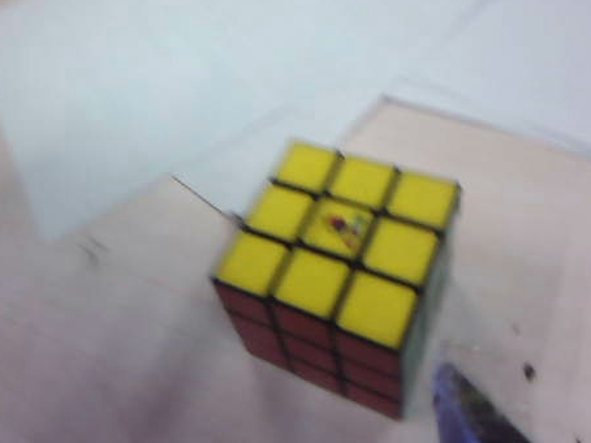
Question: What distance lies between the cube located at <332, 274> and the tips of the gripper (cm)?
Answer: 7.5

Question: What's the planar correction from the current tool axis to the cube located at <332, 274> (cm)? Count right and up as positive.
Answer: [2.8, -3.7]

